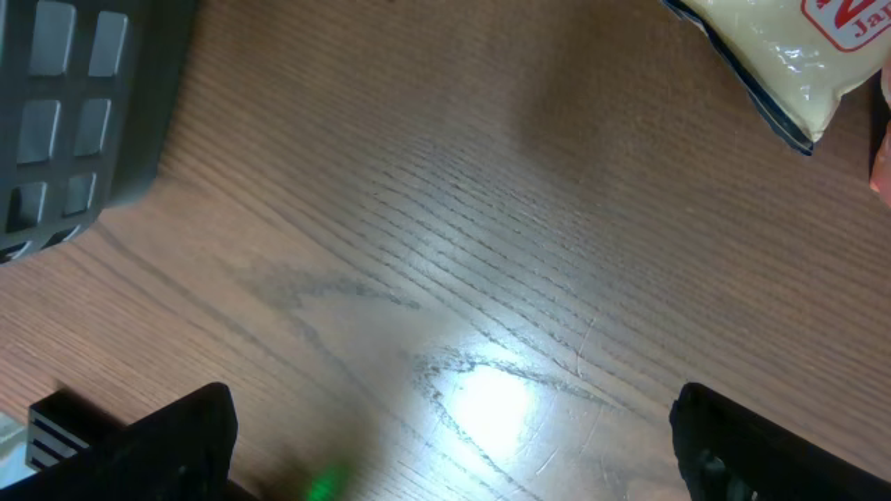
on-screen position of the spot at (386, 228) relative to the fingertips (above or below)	above
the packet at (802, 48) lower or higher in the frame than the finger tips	higher
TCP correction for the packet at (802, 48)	10.5 cm to the right and 6.8 cm up
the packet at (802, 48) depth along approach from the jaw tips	7.4 cm
